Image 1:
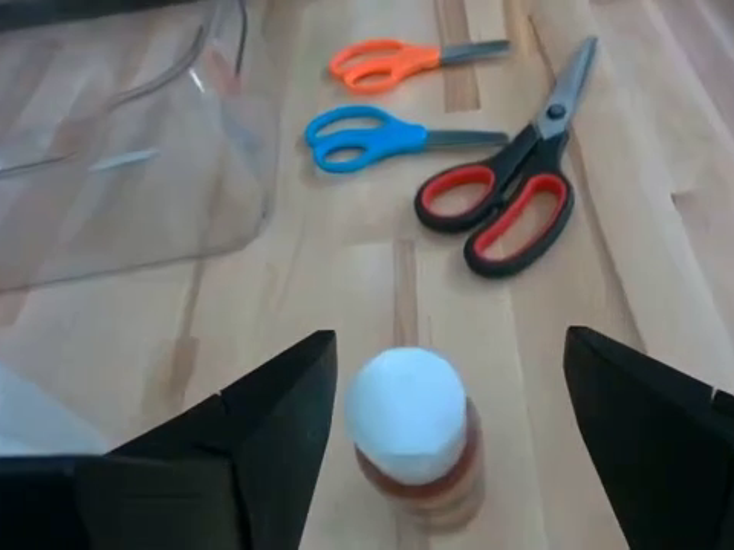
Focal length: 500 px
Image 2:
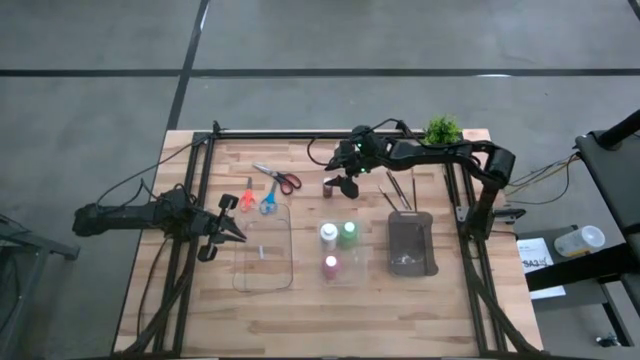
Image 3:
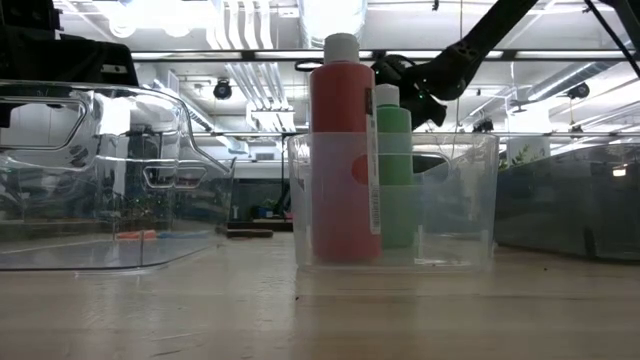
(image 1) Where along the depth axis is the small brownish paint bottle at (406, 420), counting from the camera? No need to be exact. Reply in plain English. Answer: The camera is 108 millimetres from the small brownish paint bottle at (406, 420).
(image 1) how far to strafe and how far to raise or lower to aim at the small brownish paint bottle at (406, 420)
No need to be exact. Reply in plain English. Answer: Slide 13 millimetres left and 12 millimetres down.
